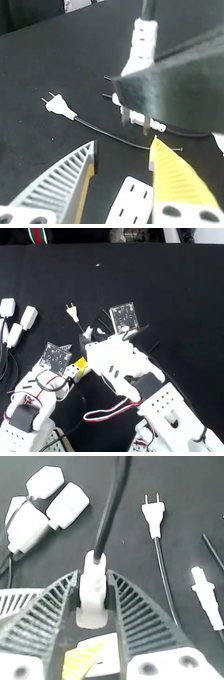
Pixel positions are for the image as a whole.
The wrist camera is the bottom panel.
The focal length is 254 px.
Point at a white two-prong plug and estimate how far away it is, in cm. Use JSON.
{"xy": [92, 601], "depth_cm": 11.9}
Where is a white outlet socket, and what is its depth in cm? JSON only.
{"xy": [99, 649], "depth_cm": 13.3}
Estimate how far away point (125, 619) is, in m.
0.10
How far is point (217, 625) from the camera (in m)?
0.21
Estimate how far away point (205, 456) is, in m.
0.30
